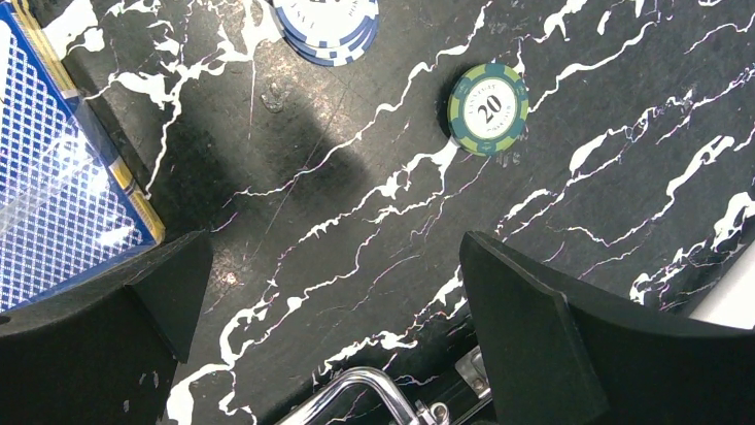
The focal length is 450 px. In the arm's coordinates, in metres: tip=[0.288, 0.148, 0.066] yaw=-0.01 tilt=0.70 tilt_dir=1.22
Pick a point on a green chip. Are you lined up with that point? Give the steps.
Green chip: at (489, 92)
Going straight down, the gripper lands at: (304, 201)
Offset right in the picture ≈ 0.082 m
Offset up in the picture ≈ 0.047 m
Picture right, in the arm's axes = (cos(yaw), sin(yaw)) = (cos(-0.01), sin(-0.01)) = (1.000, -0.010)
Picture up, in the arm's axes = (-sin(yaw), cos(yaw)) = (0.010, 1.000)
Move = offset right * picture right + offset up * picture up = 0.082 * (1.000, -0.010) + 0.047 * (0.010, 1.000) = (0.082, 0.046) m
Goal = tip + move = (0.288, 0.148) + (0.082, 0.046) = (0.370, 0.194) m
Length of the move = sqrt(0.082^2 + 0.046^2) = 0.094 m
Lined up (within 0.02 m)? 0.094 >= 0.02, so no
